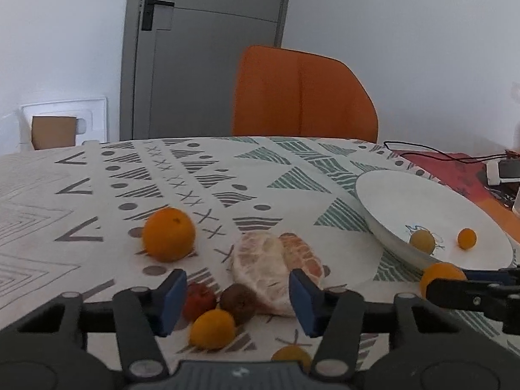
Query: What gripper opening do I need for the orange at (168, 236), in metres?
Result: 0.041 m.
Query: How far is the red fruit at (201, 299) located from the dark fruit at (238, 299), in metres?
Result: 0.023 m.
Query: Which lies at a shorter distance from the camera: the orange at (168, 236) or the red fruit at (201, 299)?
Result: The red fruit.
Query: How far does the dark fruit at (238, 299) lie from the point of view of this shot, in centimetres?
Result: 19.0 cm.
